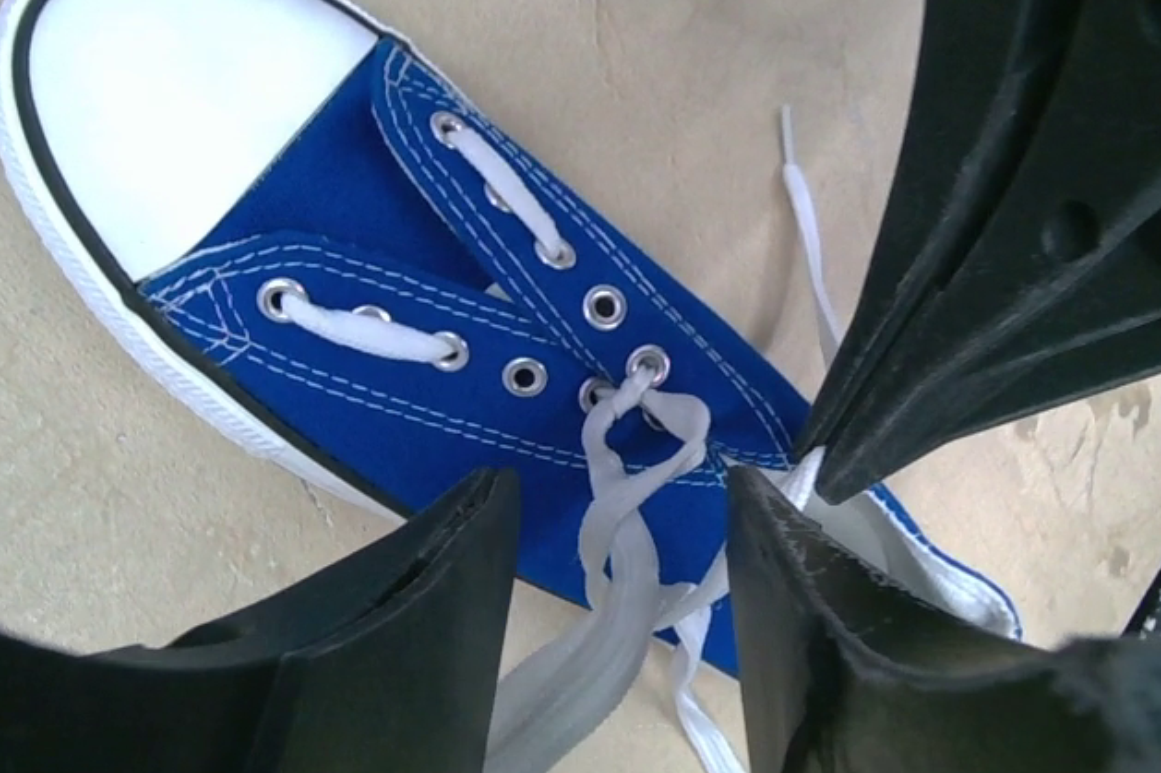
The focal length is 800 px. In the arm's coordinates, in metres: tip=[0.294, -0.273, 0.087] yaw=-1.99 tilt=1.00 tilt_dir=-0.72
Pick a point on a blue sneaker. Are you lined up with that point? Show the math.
Blue sneaker: pixel (347, 270)
Where the gripper would land if lowered vertically: (581, 478)
Error right in the image ~ -0.047 m
Error up in the image ~ 0.042 m
Image right, in the arm's axes = (cos(yaw), sin(yaw)) = (cos(-1.99), sin(-1.99)) = (-0.407, -0.913)
Image up, in the arm's axes = (-sin(yaw), cos(yaw)) = (0.913, -0.407)
Move = error right * image right + error up * image up = -0.047 * (-0.407, -0.913) + 0.042 * (0.913, -0.407) = (0.057, 0.026) m
New position = tip + move = (0.294, -0.273) + (0.057, 0.026) = (0.351, -0.247) m
Length of the move = sqrt(0.057**2 + 0.026**2) = 0.063 m
Lined up (within 0.02 m)? 0.063 >= 0.02, so no
